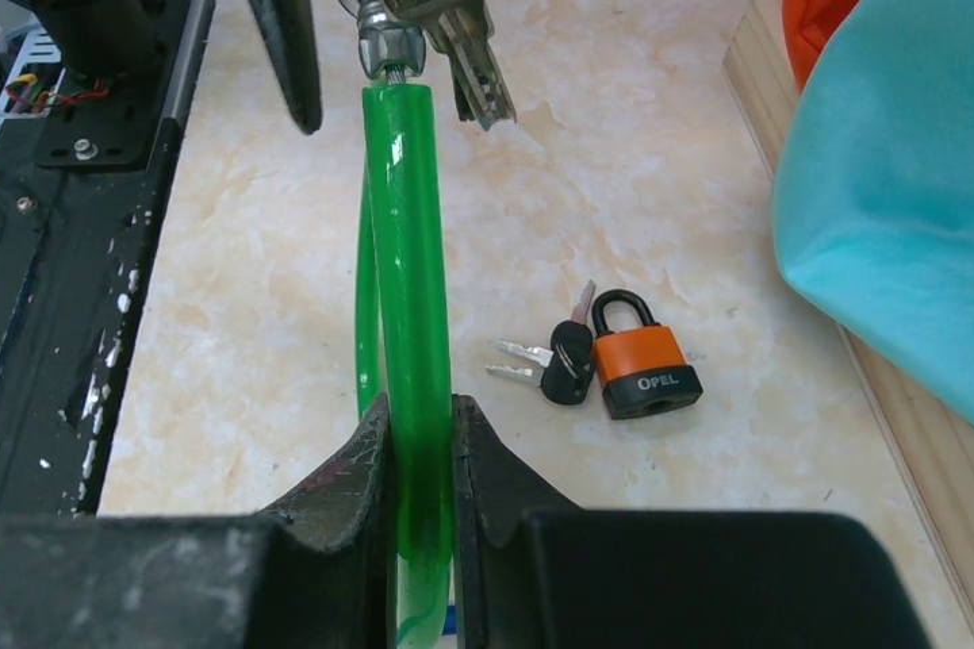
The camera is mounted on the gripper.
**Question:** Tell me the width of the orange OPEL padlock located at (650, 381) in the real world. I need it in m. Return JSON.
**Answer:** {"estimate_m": 0.041}

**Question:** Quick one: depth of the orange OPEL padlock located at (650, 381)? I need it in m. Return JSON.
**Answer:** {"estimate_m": 0.287}

